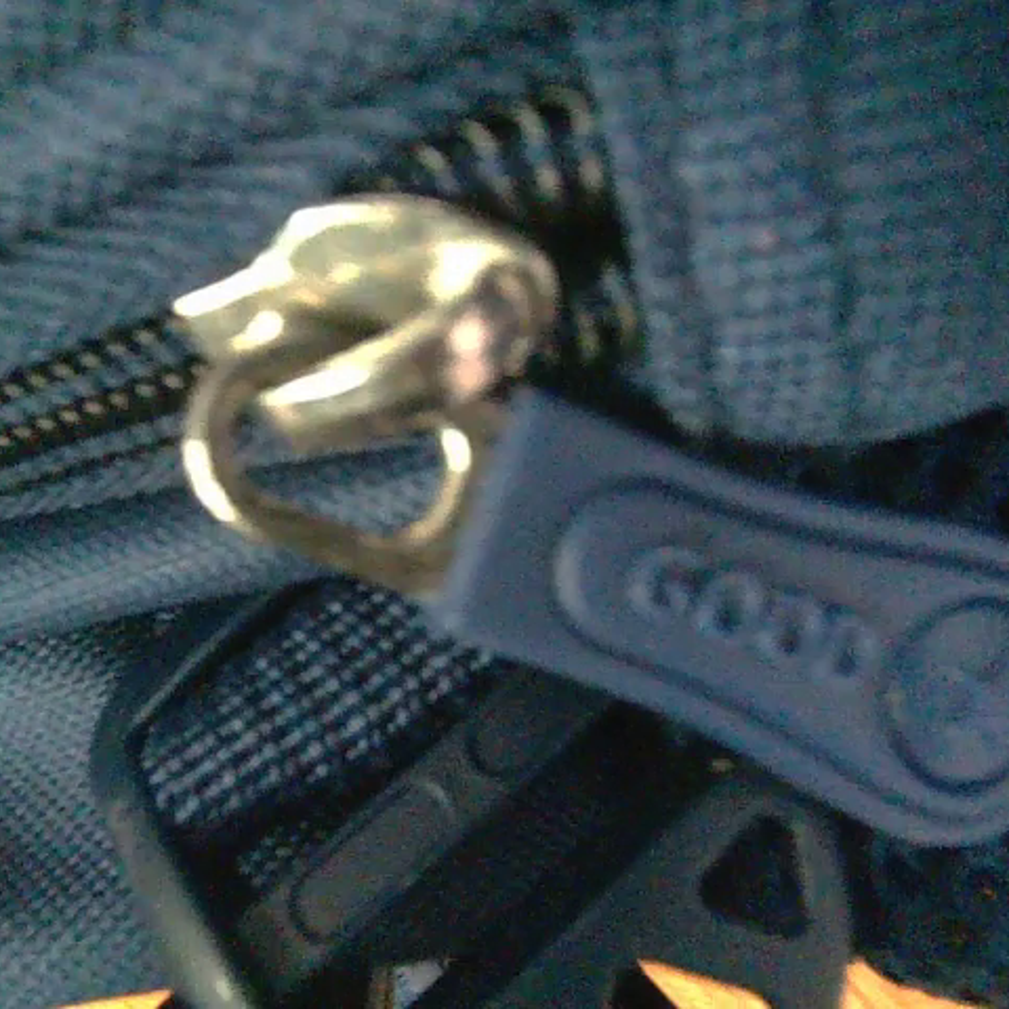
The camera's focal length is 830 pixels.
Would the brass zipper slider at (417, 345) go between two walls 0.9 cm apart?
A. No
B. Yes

A.

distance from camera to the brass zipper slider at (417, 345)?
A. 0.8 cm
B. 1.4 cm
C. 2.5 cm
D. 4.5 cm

D.

